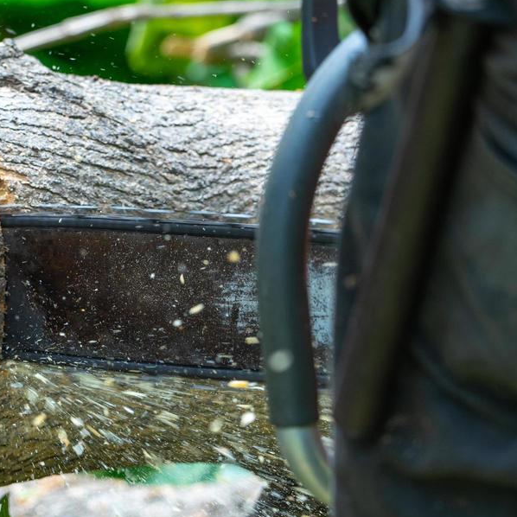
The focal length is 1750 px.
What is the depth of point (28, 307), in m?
1.246
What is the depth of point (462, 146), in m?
0.830
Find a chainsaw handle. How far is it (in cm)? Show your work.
Pixel: (291, 264)
Opposite edges: (299, 481), (349, 35)
Size in the image = √((349 - 299)² + (481 - 35)²) = 449 px
Physical size ≈ 23.0 cm
Depth = focal length · physical size / size in the image = 1750 · 23.0 / 449 = 89.6 cm
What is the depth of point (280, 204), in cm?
89.7
